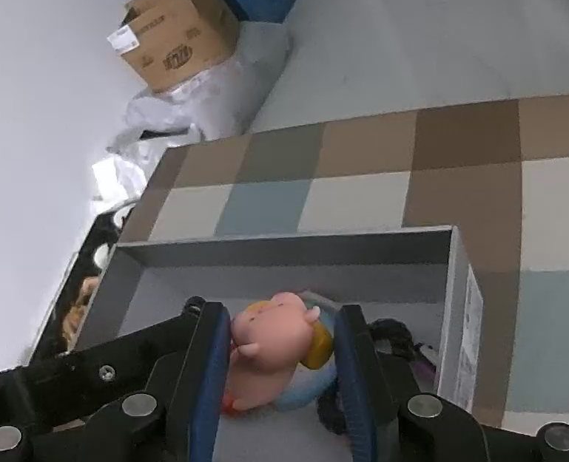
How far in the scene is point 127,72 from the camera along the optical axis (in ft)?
3.732

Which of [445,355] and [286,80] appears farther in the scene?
[286,80]

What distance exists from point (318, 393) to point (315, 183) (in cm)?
13.3

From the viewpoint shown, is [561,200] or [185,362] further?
[561,200]

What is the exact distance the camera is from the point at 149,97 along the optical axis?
110.3 cm

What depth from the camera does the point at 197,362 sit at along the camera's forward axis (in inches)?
3.67

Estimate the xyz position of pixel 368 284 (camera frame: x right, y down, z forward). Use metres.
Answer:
(0.036, 0.023, 0.192)

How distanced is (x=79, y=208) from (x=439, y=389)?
3.604ft

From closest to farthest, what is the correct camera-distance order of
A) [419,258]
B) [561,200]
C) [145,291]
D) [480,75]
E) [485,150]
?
[419,258], [561,200], [485,150], [145,291], [480,75]

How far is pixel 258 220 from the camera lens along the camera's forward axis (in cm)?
28.3

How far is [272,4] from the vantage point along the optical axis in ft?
4.046

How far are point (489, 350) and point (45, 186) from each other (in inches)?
41.47

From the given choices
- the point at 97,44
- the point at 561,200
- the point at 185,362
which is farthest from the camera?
the point at 97,44

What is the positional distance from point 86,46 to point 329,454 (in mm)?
1147

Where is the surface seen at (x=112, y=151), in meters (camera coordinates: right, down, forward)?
(-0.423, -0.193, 1.059)

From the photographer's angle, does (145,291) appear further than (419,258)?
Yes

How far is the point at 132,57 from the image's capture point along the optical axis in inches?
41.20

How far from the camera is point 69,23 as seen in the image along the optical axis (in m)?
0.977

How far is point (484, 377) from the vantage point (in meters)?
0.167

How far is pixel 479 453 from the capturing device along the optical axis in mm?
65

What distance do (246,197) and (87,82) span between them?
37.57 inches

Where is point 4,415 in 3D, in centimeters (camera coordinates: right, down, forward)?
(-6.3, 4.3, 8.4)

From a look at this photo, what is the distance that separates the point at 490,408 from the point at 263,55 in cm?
105.8
